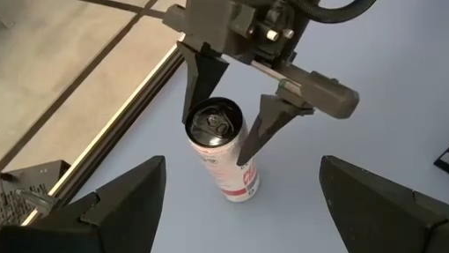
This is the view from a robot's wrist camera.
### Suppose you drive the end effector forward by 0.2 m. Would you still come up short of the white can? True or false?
false

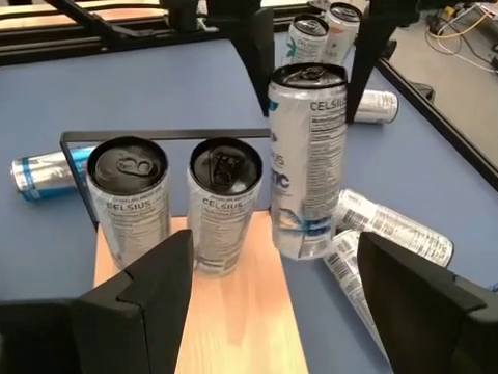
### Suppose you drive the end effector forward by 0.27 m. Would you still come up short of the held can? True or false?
false

